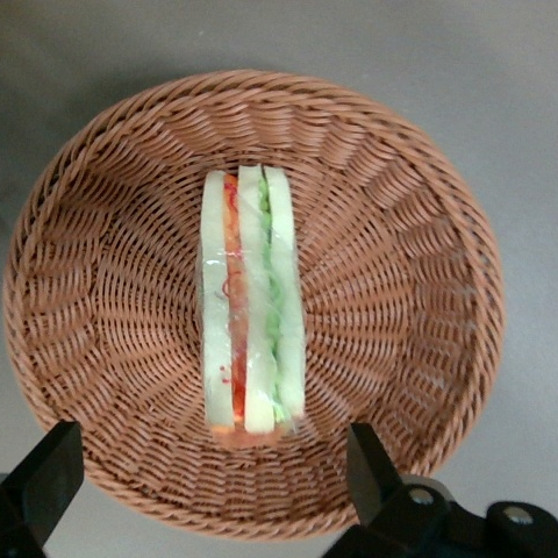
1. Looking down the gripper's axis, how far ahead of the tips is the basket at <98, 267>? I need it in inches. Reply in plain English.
The forward offset of the basket at <98, 267> from the gripper's fingertips along the approach axis is 5.9 in.
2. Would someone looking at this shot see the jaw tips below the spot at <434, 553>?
No.
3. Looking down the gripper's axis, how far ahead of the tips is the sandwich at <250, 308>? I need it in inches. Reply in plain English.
The forward offset of the sandwich at <250, 308> from the gripper's fingertips along the approach axis is 2.3 in.
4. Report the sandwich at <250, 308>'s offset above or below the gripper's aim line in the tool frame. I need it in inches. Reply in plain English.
The up/down move of the end effector in its own frame that lines it up with the sandwich at <250, 308> is 1.3 in up.
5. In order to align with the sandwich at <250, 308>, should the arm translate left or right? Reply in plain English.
From the hand's current position, the sandwich at <250, 308> is to the right.
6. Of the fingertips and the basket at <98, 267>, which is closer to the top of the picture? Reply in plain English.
The basket at <98, 267> is closer to the top edge than the fingertips.
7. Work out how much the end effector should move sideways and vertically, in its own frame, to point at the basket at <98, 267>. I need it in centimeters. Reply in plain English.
The alignment correction needed for the basket at <98, 267> in gripper coordinates is 9.1 cm to the left and 4.0 cm up.
